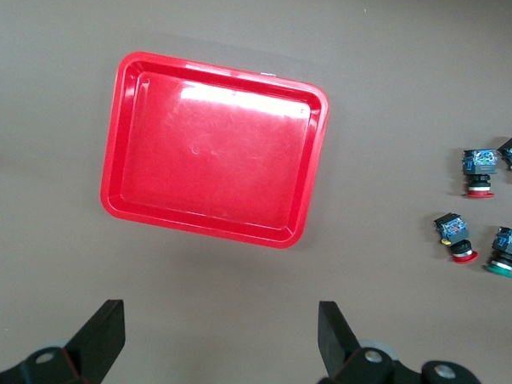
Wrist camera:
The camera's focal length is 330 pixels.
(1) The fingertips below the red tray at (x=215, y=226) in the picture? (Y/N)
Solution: Y.
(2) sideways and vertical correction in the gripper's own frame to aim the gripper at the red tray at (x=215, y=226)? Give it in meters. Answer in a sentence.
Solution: The in-plane displacement from the gripper axis to the red tray at (x=215, y=226) amounts to 0.04 metres left and 0.04 metres down.
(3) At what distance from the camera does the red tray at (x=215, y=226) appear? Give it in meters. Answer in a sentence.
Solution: From the lens, the red tray at (x=215, y=226) is about 0.53 metres away.
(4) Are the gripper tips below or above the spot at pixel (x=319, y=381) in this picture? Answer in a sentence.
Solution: In the picture, the gripper tips are above the spot at pixel (x=319, y=381).
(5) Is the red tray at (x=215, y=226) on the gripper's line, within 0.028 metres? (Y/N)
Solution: N.
